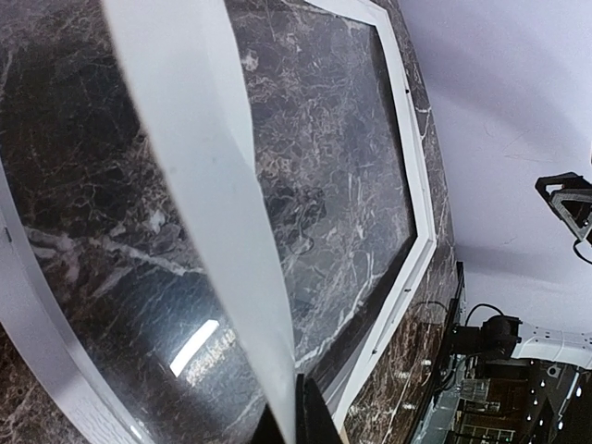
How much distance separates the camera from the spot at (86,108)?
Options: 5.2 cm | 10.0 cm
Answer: 10.0 cm
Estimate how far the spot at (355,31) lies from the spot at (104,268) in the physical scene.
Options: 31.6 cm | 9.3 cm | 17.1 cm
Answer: 31.6 cm
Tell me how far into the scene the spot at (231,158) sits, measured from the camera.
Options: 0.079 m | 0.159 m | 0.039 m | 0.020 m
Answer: 0.159 m
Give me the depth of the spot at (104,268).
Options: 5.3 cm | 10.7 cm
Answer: 10.7 cm
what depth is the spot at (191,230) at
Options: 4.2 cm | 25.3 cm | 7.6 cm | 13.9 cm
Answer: 13.9 cm
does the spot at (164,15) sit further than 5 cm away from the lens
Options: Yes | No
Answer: Yes
